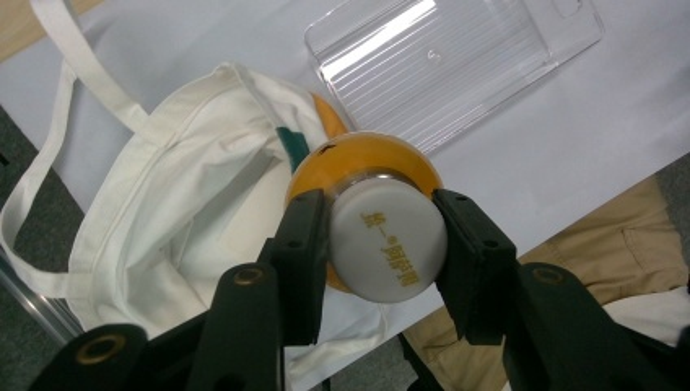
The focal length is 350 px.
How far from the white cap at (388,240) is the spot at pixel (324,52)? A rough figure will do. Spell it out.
fourteen inches
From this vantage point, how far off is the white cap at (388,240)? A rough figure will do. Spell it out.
three inches
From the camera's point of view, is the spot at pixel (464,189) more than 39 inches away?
no
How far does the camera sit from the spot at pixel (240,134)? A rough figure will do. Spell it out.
thirteen inches
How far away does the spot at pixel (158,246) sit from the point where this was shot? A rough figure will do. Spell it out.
thirteen inches
